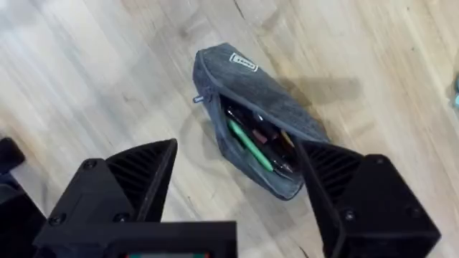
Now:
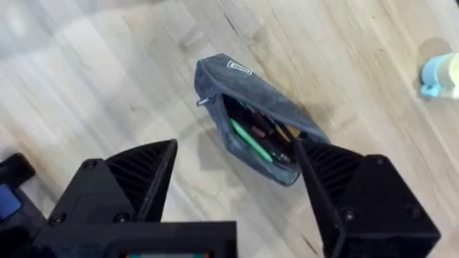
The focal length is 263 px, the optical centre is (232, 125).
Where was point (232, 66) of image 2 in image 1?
[235, 60]
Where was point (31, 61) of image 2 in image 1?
[19, 40]
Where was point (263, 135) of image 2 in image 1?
[265, 140]
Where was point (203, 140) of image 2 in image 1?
[200, 138]
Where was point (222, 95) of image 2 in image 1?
[219, 95]
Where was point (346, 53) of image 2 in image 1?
[370, 50]
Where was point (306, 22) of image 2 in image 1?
[326, 11]
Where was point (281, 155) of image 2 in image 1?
[283, 164]
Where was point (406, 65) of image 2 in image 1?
[440, 68]
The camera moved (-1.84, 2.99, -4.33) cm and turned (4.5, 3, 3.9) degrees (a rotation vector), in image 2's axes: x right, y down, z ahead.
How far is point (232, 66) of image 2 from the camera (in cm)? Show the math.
Match in image 1: (235, 60)
Lens distortion: small
Without the rotation = (235, 60) rotated by (-4.5, -3, -3.9) degrees = (218, 82)
Disparity in y = 82 - 66 = 16 px
Pixels from centre = 82 - 125 = -43 px
Depth = (focal length · move down - pixels from centre · move ahead) / disparity = (263 · 2.99 - (-43) · (-4.33)) / 16 = (786.37 - 186.19) / 16 = 600.18 / 16 = 37.5 cm
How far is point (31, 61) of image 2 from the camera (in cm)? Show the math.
Match in image 1: (19, 40)
Lens distortion: small
Without the rotation = (19, 40) rotated by (-4.5, -3, -3.9) degrees = (-5, 74)
Disparity in x = -5 - 31 = -36 px
Pixels from centre = -5 - 232 = -237 px
Depth = (focal length · move right - pixels from centre · move ahead) / disparity = (263 · (-1.84) - (-237) · (-4.33)) / (-36) = (-483.92 - 1026.21) / (-36) = -1510.13 / (-36) = 41.9 cm
